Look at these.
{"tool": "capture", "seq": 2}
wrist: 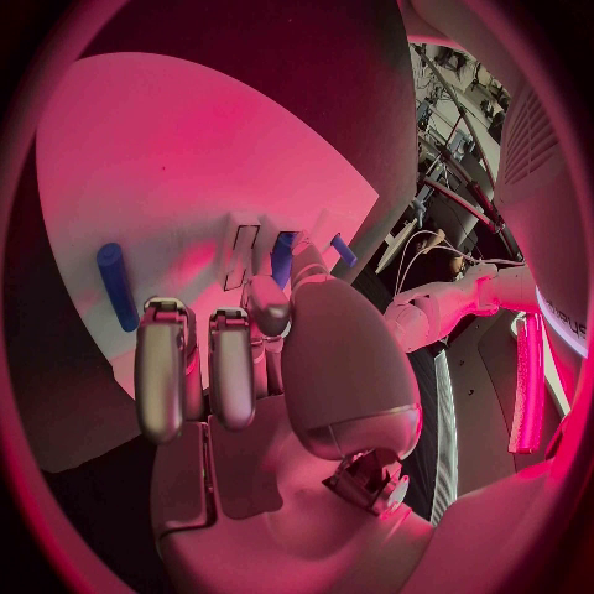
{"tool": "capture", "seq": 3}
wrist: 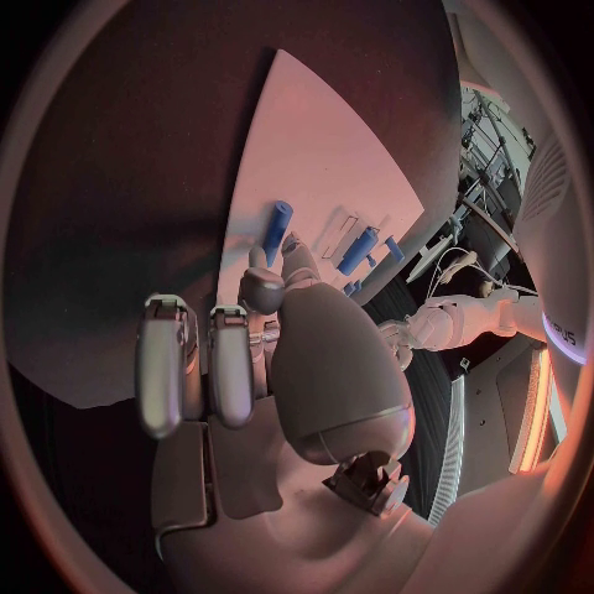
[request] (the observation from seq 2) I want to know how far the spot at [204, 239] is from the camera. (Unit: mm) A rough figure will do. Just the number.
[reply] 99
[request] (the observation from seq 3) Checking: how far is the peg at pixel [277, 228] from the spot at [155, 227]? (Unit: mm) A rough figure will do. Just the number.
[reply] 84
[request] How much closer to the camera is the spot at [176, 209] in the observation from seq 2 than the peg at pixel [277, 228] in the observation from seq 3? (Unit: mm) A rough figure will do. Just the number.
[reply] 42
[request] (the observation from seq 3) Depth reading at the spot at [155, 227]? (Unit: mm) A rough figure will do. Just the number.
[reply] 81
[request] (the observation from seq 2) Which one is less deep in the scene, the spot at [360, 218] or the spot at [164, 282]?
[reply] spot at [164, 282]
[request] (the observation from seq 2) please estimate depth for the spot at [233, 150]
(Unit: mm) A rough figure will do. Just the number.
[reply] 74
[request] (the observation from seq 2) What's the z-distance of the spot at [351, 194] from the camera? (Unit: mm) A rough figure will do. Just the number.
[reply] 194
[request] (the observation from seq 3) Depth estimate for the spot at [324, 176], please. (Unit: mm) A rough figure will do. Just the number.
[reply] 117
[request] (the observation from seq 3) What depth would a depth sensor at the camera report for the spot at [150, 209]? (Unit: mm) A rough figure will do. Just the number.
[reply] 72
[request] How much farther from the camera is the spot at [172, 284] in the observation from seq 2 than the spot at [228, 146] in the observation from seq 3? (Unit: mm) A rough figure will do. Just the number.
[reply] 27
